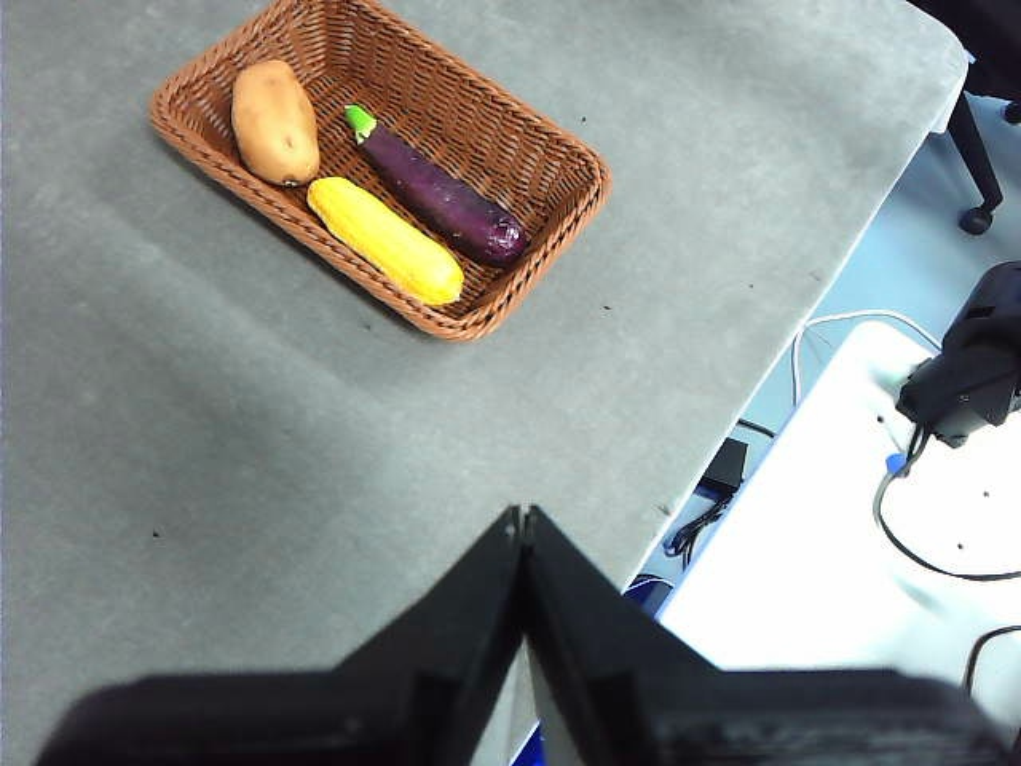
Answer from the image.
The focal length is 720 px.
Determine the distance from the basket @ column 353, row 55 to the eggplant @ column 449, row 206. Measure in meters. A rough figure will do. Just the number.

0.17

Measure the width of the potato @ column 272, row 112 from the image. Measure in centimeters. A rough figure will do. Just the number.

6

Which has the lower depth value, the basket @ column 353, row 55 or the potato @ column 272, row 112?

potato

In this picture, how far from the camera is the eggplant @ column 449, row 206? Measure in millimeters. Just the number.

531

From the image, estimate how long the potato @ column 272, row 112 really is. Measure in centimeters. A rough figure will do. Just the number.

9

